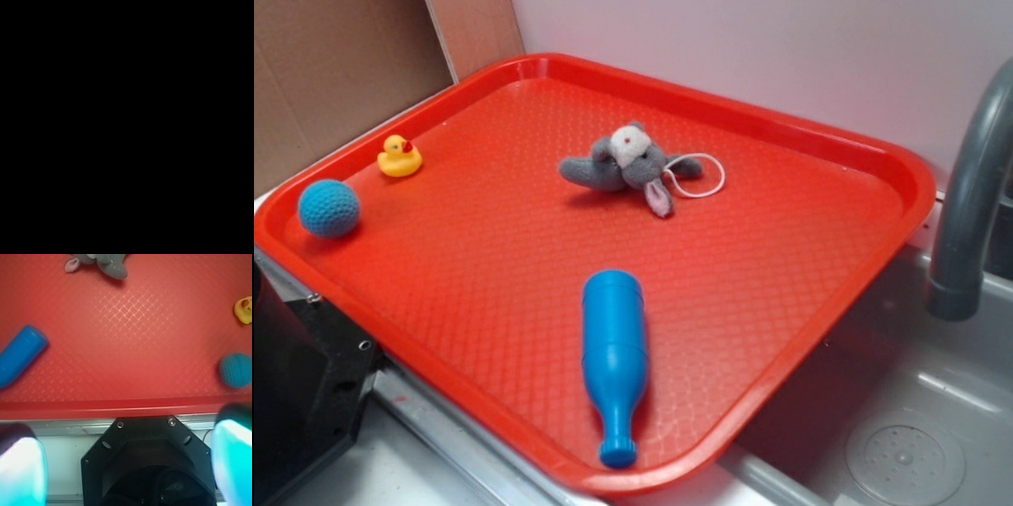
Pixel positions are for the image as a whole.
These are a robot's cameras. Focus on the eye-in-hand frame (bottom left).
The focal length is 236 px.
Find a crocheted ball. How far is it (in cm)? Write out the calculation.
Location: (238, 370)
Opposite edges: (238, 353), (238, 388)
Apparent size = 388 - 353 = 35 px
Physical size ≈ 3.9 cm
Distance from the camera = focal length · physical size / apparent size = 236 · 3.9 / 35 = 26.3 cm
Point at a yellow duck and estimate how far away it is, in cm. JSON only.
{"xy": [248, 309], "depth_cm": 27.7}
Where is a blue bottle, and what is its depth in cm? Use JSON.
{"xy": [10, 364], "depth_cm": 25.4}
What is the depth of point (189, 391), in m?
0.282
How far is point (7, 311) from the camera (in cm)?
28.2
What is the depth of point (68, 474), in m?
0.274
